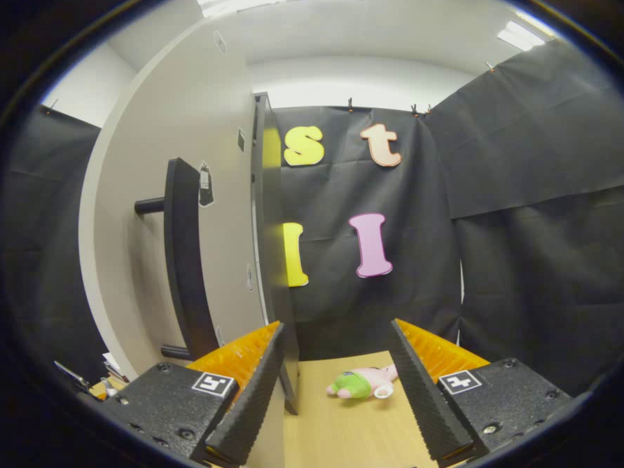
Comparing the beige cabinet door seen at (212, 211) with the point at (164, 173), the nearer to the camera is the point at (164, 173).
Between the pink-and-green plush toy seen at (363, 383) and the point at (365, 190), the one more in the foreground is the pink-and-green plush toy seen at (363, 383).
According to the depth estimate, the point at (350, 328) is 92 cm from the camera.
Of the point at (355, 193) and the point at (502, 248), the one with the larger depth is the point at (355, 193).
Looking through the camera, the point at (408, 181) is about 98 cm away.
